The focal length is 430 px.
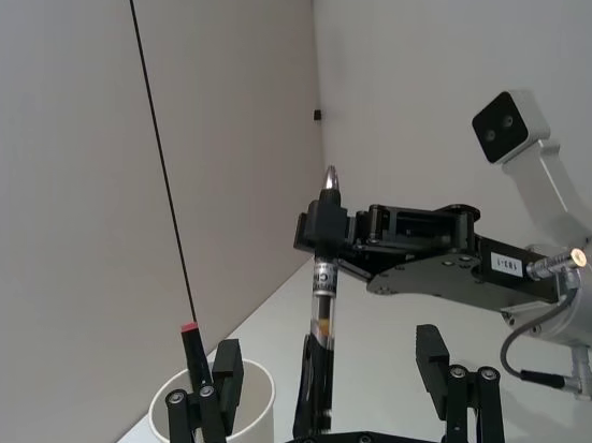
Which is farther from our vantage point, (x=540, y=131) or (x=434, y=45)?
(x=434, y=45)

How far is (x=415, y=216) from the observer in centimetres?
19.1

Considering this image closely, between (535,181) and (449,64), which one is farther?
(449,64)

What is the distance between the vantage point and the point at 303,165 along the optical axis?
743mm

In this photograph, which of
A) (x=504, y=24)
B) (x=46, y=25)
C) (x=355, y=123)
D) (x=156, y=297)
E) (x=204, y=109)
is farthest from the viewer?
(x=355, y=123)

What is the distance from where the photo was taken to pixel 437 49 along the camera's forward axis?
65.8cm

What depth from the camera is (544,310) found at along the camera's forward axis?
0.799 feet

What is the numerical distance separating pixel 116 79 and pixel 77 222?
13.8 centimetres

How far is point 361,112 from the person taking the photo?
745 millimetres

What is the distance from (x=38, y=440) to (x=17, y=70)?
291mm

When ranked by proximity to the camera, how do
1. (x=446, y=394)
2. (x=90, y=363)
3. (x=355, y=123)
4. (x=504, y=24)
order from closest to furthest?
(x=446, y=394)
(x=90, y=363)
(x=504, y=24)
(x=355, y=123)

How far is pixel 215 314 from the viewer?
1.834 feet

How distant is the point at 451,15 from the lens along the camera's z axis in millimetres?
633

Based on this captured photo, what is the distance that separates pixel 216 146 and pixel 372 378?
33.3cm

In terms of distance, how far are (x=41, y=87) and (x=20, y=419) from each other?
0.851 ft

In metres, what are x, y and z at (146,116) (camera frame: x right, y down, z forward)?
(-0.152, -0.108, 0.434)

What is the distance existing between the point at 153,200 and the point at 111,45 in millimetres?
154

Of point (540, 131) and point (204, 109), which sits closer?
point (540, 131)

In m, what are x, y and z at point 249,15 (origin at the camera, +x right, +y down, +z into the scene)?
(-0.063, -0.280, 0.565)

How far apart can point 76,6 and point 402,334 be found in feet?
1.623

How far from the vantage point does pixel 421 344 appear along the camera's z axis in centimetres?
17.2

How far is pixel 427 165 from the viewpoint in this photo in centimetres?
73.2

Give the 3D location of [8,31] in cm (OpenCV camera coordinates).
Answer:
(-21.1, -13.9, 31.0)
